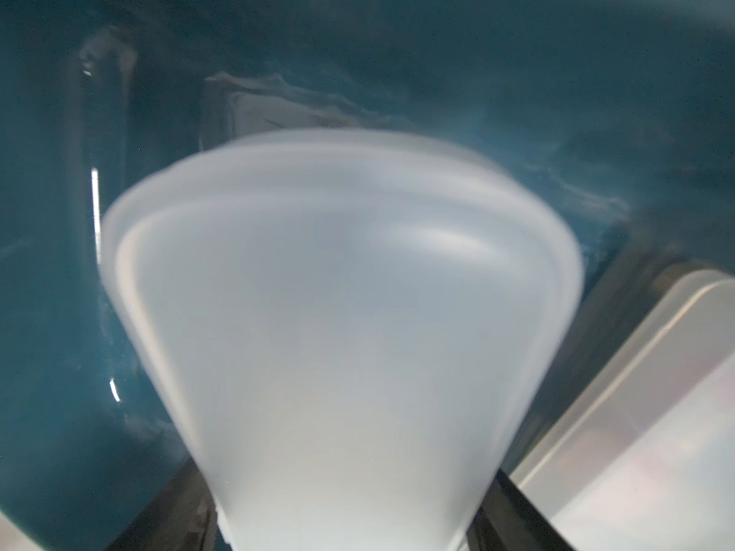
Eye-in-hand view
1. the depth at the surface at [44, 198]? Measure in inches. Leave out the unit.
4.6
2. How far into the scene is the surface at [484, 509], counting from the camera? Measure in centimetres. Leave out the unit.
8.1
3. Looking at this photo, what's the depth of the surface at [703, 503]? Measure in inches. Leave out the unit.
3.7
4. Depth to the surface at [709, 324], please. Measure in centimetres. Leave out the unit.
8.4
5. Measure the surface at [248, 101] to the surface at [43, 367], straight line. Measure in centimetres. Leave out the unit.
16.5
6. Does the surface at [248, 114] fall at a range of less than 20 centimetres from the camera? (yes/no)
yes
